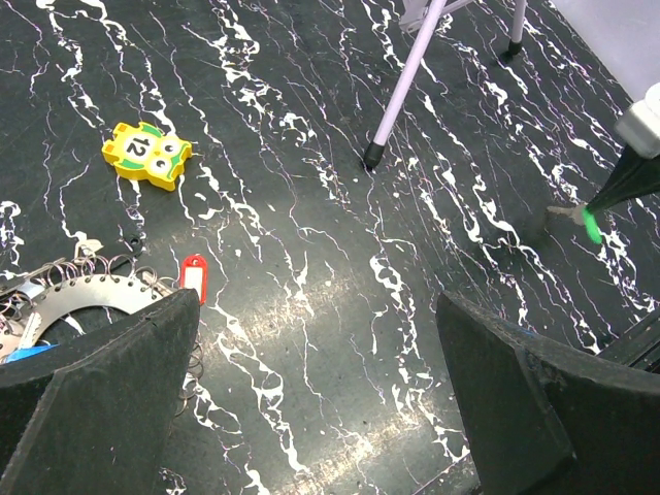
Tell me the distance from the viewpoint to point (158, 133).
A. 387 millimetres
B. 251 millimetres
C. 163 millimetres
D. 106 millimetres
A. 387 millimetres
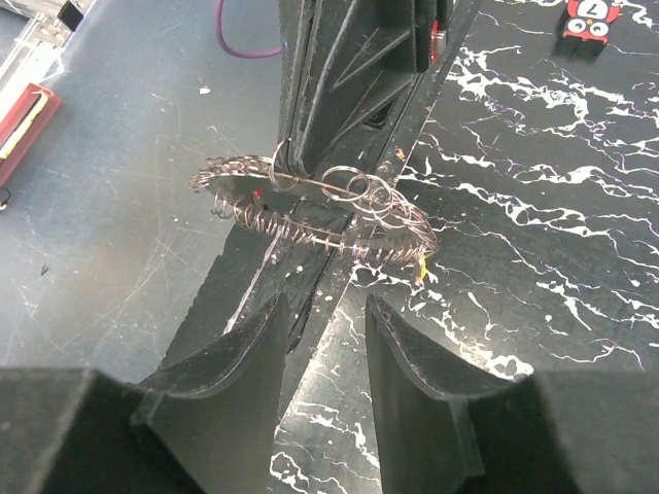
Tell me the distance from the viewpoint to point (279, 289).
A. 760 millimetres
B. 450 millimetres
B. 450 millimetres
